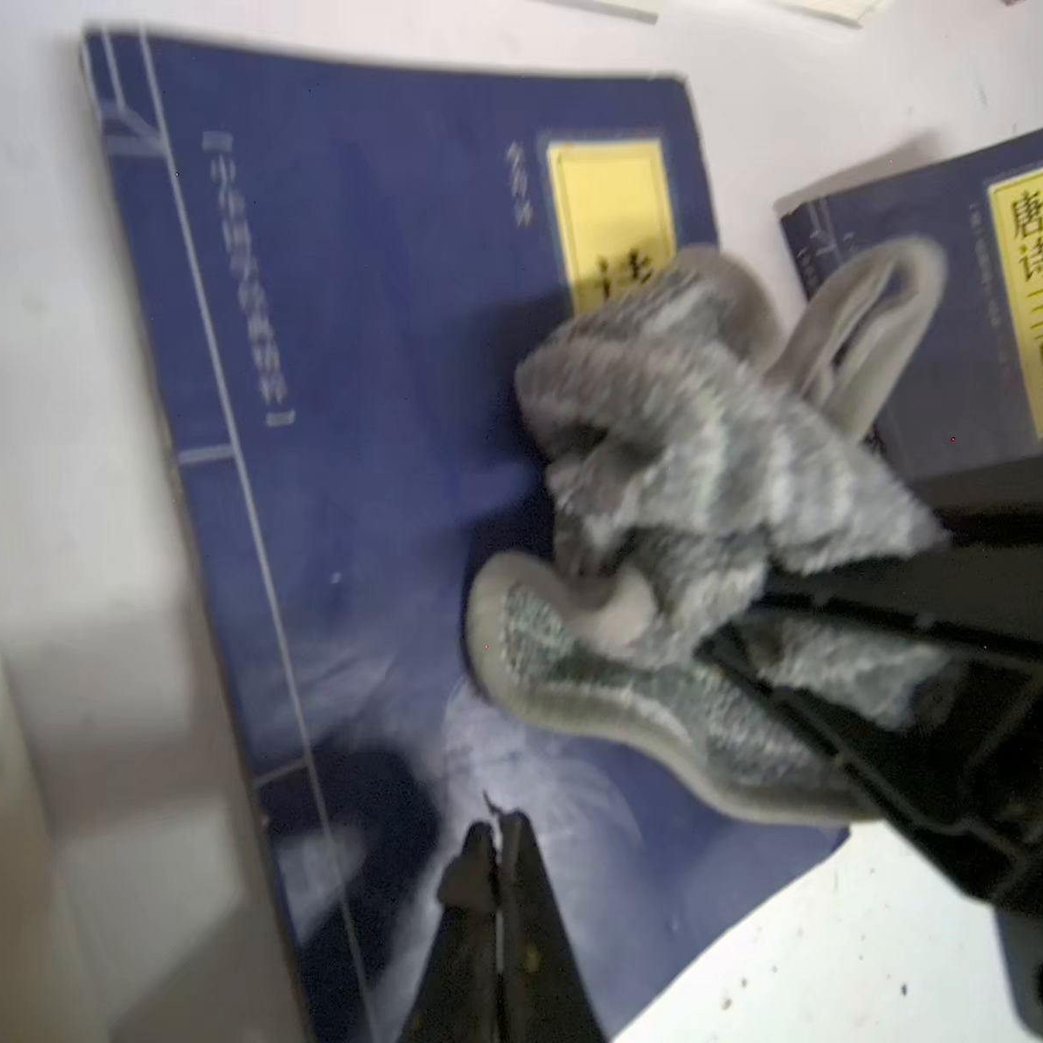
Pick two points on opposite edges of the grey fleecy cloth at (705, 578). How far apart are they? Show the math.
Physical size ≈ 10.8 cm
Edge pixels: (705, 799), (706, 249)
Size in pixels = √((706 - 705)² + (799 - 249)²) = 550 px
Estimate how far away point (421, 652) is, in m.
0.114
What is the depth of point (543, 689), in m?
0.119
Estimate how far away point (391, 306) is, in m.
0.111
